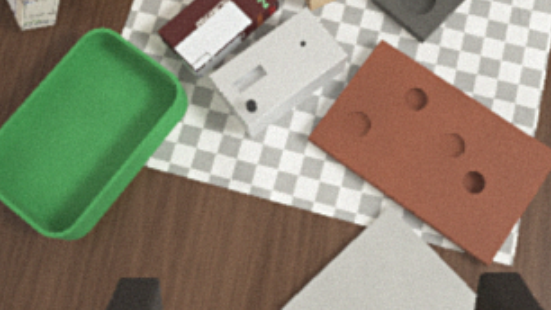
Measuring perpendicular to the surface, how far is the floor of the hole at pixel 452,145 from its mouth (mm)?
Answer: 4
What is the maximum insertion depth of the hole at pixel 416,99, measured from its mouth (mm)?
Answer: 6
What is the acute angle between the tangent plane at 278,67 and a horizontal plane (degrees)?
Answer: 0
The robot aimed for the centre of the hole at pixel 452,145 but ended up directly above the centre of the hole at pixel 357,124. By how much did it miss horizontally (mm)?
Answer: 70
